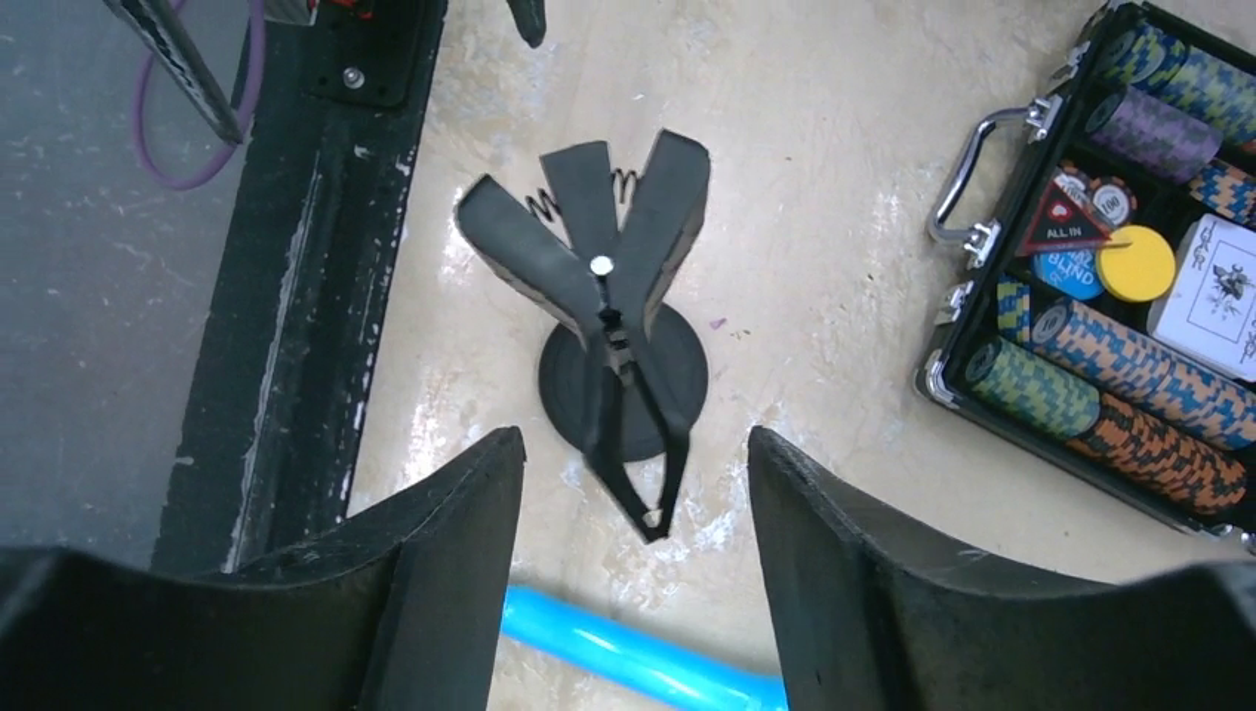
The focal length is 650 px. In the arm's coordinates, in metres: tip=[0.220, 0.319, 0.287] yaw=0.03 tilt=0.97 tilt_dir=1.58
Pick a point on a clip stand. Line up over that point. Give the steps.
Clip stand: pixel (594, 270)
Going straight down, the gripper lands at: (622, 471)
Offset right in the image ~ -0.012 m
Offset up in the image ~ 0.078 m
Image right, in the arm's axes = (cos(yaw), sin(yaw)) = (cos(0.03), sin(0.03)) = (1.000, 0.030)
Image up, in the arm's axes = (-sin(yaw), cos(yaw)) = (-0.030, 1.000)
Move = offset right * image right + offset up * image up = -0.012 * (1.000, 0.030) + 0.078 * (-0.030, 1.000) = (-0.014, 0.078) m
Goal = tip + move = (0.220, 0.319) + (-0.014, 0.078) = (0.206, 0.397) m
Distance to move = sqrt((-0.014)**2 + 0.078**2) = 0.079 m
Lined up before the move (within 0.02 m)? 0.079 >= 0.02, so no
